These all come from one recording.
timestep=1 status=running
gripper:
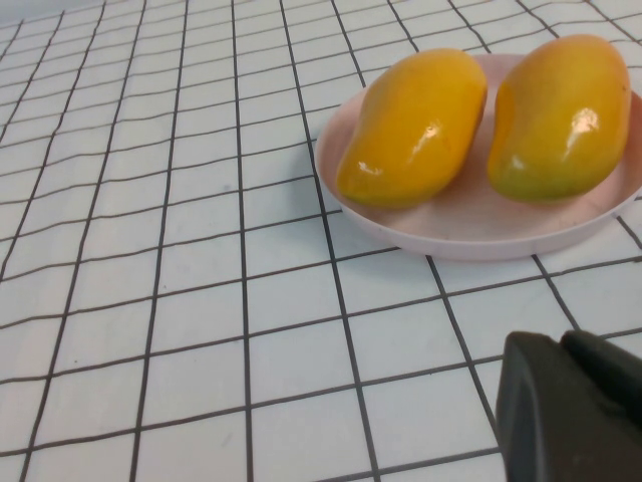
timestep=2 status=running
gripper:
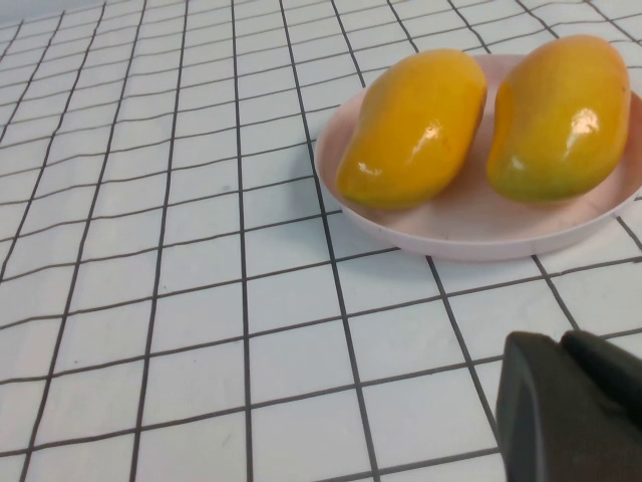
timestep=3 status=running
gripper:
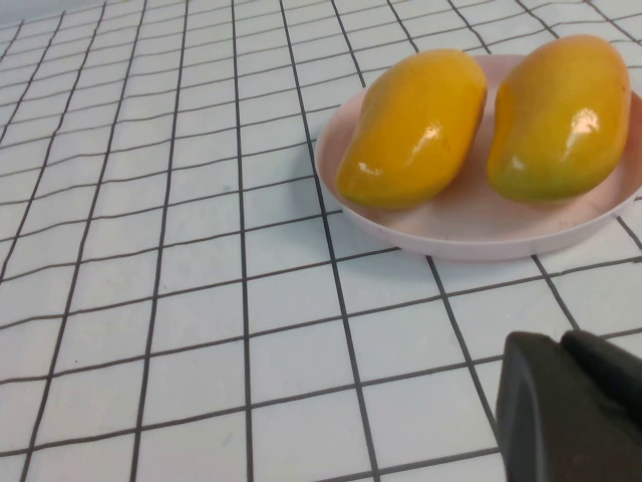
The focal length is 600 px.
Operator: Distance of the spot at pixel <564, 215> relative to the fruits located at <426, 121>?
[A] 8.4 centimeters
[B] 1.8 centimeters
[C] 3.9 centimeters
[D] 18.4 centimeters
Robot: A
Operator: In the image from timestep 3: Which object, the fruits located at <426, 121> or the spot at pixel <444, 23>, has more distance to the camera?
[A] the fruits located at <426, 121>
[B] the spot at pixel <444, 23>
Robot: B
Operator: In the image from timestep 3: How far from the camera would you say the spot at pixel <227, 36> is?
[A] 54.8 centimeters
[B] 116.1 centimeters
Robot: A
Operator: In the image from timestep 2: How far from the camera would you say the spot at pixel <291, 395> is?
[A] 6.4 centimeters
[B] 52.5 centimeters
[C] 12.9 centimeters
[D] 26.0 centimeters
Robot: D
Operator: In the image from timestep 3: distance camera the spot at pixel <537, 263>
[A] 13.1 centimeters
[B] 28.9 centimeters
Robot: B
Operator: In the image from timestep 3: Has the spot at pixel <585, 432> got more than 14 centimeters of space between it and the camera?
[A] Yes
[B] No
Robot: B
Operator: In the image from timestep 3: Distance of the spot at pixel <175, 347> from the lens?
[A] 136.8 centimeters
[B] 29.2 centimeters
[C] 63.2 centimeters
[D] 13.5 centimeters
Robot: B
